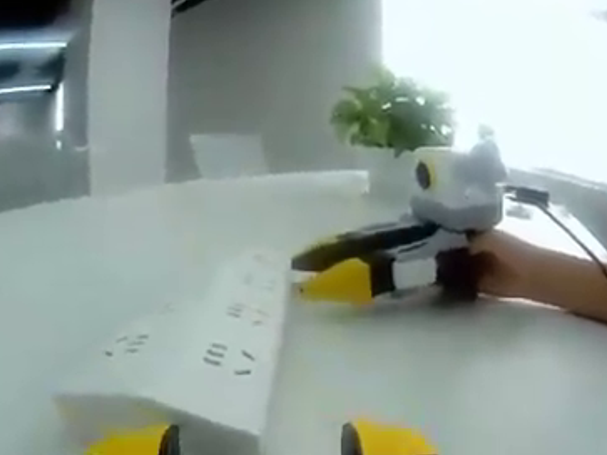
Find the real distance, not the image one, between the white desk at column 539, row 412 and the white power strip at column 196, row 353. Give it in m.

0.196

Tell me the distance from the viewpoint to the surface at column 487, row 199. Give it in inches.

10.3

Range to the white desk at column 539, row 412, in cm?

15.4

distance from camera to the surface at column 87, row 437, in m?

0.105

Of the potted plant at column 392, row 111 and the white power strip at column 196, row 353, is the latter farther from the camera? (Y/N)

N

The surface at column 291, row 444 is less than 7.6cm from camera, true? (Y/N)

N

